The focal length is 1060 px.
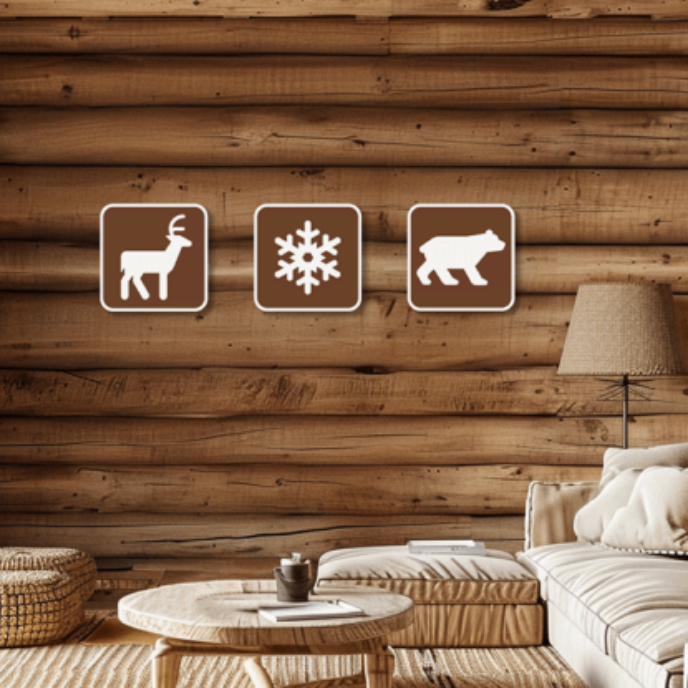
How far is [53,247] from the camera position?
5606 millimetres

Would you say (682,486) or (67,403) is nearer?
(682,486)

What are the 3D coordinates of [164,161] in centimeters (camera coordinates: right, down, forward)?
(-96, -97, 564)

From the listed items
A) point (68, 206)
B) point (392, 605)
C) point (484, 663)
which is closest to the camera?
point (392, 605)

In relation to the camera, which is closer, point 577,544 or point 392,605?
point 392,605

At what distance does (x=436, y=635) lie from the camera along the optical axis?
14.3 ft

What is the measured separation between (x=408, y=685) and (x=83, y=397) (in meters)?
2.60

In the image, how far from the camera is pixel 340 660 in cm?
415

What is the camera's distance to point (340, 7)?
5.21m

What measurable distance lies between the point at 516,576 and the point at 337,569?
2.43 ft

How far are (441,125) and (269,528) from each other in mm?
2347

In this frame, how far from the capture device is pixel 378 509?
5699mm

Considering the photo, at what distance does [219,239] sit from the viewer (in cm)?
567

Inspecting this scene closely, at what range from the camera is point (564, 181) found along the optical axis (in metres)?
5.71

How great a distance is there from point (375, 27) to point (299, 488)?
2495 millimetres

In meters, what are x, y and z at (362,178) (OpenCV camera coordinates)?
(0.10, -0.88, 5.68)

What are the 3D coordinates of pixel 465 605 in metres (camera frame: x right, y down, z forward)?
(0.50, 1.08, 4.37)

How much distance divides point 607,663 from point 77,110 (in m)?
3.88

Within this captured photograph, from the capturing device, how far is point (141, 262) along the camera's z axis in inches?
221

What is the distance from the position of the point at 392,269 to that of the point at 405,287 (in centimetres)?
12

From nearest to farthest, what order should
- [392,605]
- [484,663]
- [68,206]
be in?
[392,605]
[484,663]
[68,206]

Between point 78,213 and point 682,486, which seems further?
point 78,213

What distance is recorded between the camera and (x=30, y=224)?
5602mm
